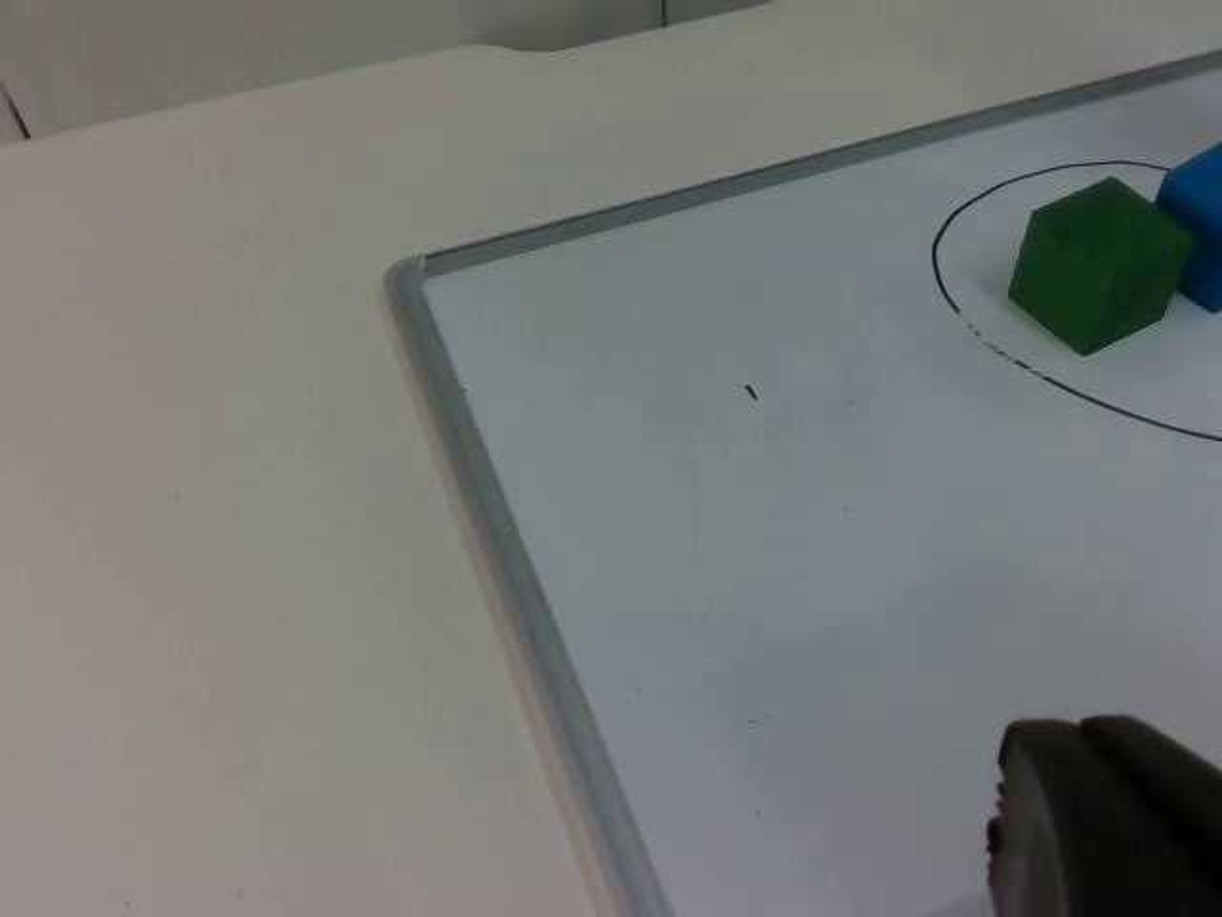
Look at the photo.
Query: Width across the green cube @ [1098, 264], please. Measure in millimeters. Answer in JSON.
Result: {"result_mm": 78}
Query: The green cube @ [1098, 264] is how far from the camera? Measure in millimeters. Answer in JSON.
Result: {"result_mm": 498}
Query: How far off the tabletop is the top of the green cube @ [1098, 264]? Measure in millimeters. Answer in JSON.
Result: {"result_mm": 55}
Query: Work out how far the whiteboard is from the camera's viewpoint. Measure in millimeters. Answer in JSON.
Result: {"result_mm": 480}
